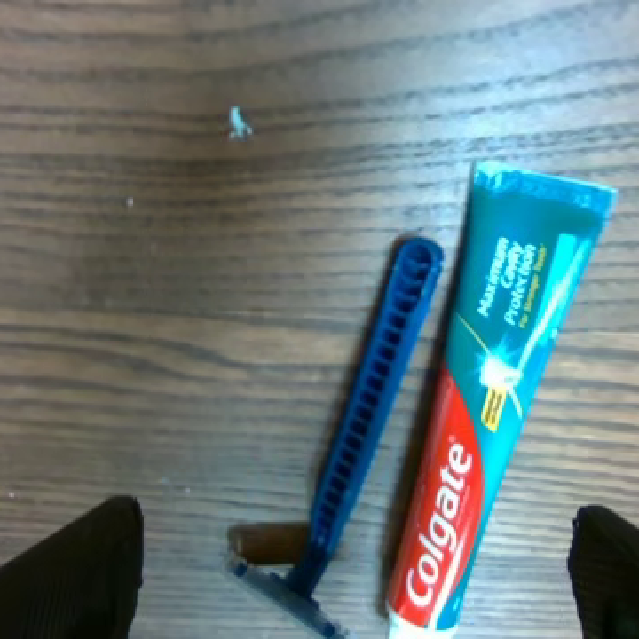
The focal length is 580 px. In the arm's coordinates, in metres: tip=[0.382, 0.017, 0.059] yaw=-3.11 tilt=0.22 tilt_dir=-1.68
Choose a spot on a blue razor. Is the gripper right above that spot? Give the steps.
Blue razor: pixel (286, 591)
Going straight down, the gripper lands at: (352, 394)
Offset right in the image ≈ -0.020 m
Offset up in the image ≈ -0.063 m
Image right, in the arm's axes = (cos(yaw), sin(yaw)) = (cos(-3.11), sin(-3.11)) = (-1.000, -0.032)
Image up, in the arm's axes = (-sin(yaw), cos(yaw)) = (0.032, -1.000)
Move = offset right × image right + offset up × image up = -0.020 × (-1.000, -0.032) + (-0.063) × (0.032, -1.000) = (0.018, 0.064) m
Goal = tip + move = (0.382, 0.017) + (0.018, 0.064) = (0.400, 0.081) m
Length of the move = √(0.018² + 0.064²) = 0.066 m
Lined up (within 0.02 m)? 0.066 ≥ 0.02, so no
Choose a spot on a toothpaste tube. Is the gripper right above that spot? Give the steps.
Toothpaste tube: pixel (540, 213)
Going straight down, the gripper lands at: (352, 394)
Offset right in the image ≈ 0.047 m
Offset up in the image ≈ 0.048 m
Image right, in the arm's axes = (cos(yaw), sin(yaw)) = (cos(-3.11), sin(-3.11)) = (-1.000, -0.032)
Image up, in the arm's axes = (-sin(yaw), cos(yaw)) = (0.032, -1.000)
Move = offset right × image right + offset up × image up = 0.047 × (-1.000, -0.032) + 0.048 × (0.032, -1.000) = (-0.045, -0.050) m
Goal = tip + move = (0.382, 0.017) + (-0.045, -0.050) = (0.337, -0.033) m
Length of the move = √((-0.045)² + (-0.050)²) = 0.067 m
Lined up (within 0.02 m)? 0.067 ≥ 0.02, so no
